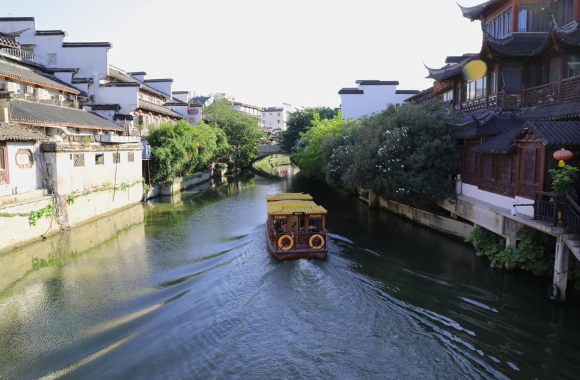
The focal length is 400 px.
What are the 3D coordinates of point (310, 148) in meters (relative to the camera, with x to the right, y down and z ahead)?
(1.99, -3.94, 37.47)

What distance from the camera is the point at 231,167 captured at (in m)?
58.0

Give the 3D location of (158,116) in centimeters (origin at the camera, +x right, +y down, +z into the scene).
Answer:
(-1347, -748, 4041)

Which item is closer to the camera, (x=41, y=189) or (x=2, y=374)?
(x=2, y=374)

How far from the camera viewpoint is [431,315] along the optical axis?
10.9 metres

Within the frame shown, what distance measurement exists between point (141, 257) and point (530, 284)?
14.5 metres

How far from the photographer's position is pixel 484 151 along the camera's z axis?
15.8 m

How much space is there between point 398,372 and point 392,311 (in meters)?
2.72

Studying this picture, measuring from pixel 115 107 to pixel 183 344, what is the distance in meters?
27.5

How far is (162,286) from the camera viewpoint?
43.0 feet

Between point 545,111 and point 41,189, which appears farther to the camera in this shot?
point 41,189

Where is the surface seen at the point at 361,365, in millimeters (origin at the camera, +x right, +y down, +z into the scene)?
(1576, 3853, 8672)

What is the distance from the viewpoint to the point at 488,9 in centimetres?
2131

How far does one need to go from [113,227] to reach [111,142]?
6.68 metres

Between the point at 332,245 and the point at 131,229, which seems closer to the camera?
the point at 332,245

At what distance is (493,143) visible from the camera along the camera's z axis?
15.8 m

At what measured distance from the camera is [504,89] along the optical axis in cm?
1811

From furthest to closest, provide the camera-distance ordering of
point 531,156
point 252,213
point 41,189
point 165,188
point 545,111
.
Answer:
point 165,188 → point 252,213 → point 41,189 → point 545,111 → point 531,156

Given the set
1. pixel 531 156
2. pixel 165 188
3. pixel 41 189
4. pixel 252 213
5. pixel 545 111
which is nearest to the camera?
pixel 531 156

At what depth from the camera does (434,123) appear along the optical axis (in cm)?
1994

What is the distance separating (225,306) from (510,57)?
17.0 metres

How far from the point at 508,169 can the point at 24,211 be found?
1983 centimetres

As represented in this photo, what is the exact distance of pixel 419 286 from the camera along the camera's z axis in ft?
42.8
